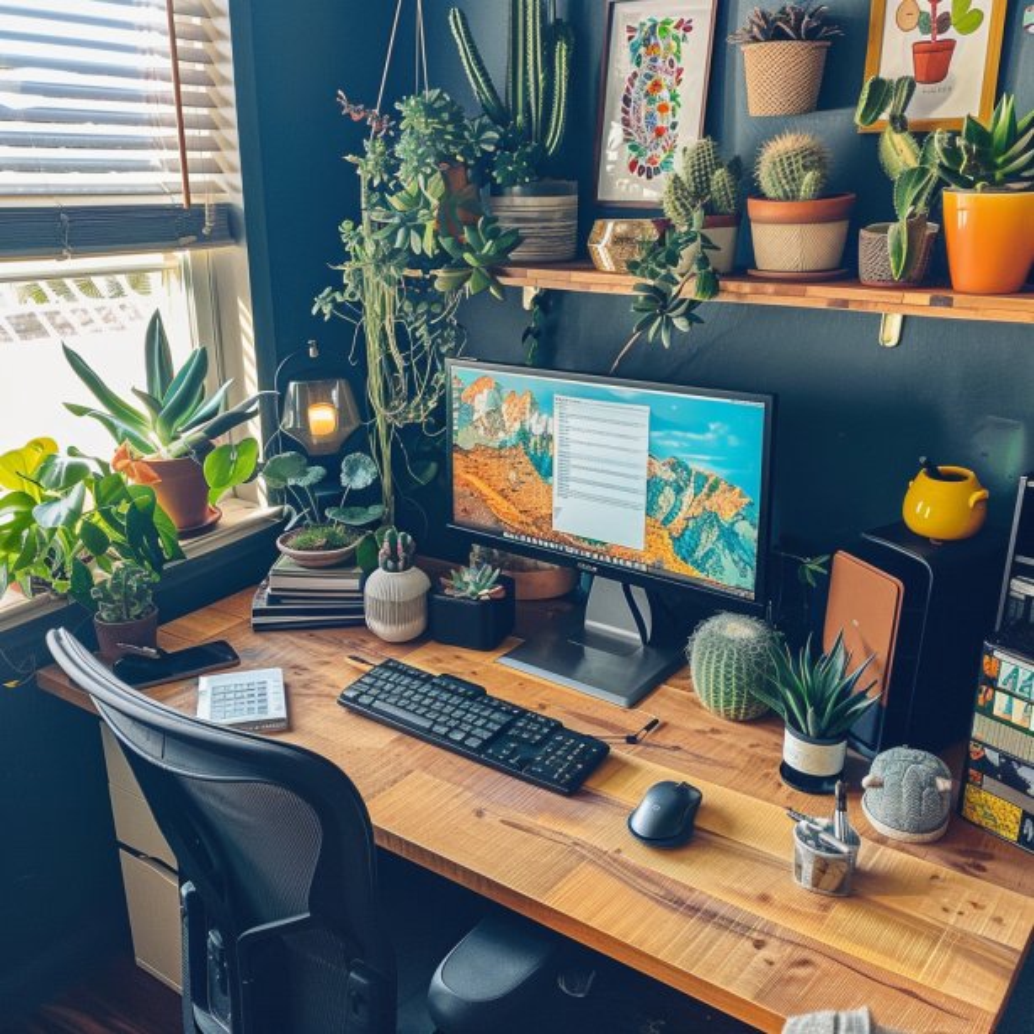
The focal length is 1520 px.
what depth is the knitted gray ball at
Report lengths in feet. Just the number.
6.7
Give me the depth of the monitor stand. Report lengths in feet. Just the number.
8.3
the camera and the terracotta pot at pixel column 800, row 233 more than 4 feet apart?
yes
